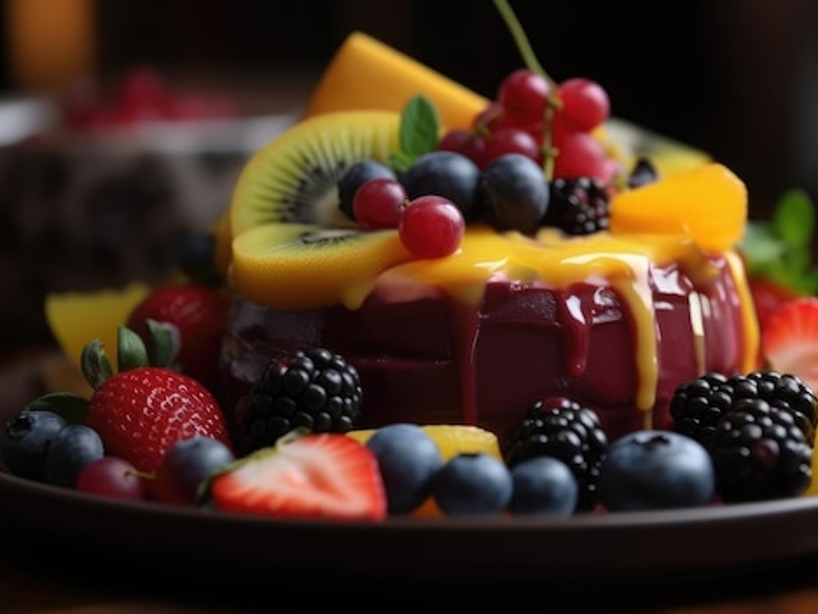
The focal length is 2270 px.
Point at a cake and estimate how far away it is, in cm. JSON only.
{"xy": [490, 286], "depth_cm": 44.4}
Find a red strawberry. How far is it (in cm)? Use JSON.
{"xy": [305, 480], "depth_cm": 38.6}
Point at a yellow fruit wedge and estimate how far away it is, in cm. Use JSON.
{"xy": [311, 265], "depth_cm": 44.8}
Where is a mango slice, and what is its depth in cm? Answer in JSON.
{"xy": [388, 83], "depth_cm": 51.2}
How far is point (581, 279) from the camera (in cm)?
44.9
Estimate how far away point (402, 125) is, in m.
0.476
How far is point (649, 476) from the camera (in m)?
0.390
